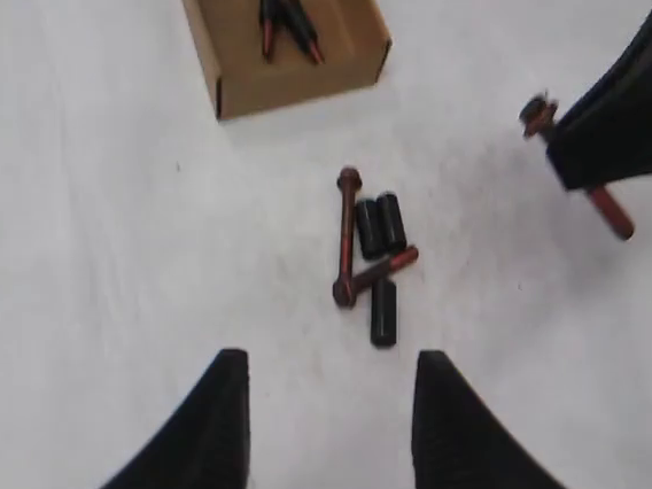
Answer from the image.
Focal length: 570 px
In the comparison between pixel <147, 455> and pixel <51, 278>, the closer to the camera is pixel <147, 455>.
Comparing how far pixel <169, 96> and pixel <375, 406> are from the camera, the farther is pixel <169, 96>.
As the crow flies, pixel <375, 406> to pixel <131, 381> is 13.4 cm.
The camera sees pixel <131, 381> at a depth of 30.8 cm.
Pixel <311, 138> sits 37.8 cm from the camera.
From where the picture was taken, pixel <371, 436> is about 31.9 cm away.
